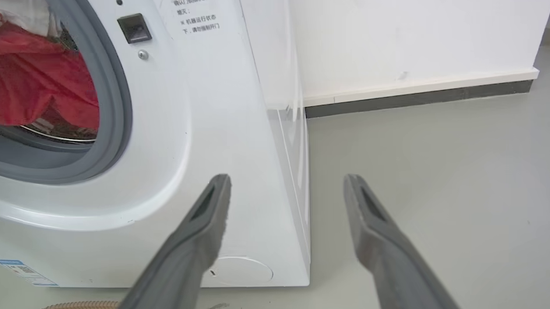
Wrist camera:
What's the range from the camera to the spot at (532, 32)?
28.8in from the camera.
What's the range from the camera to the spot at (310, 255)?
21.5in from the camera.
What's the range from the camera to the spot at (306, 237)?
19.9in from the camera.
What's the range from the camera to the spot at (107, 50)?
10.6in from the camera.
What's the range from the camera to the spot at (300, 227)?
17.1in from the camera.
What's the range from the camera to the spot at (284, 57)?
18.5in from the camera.
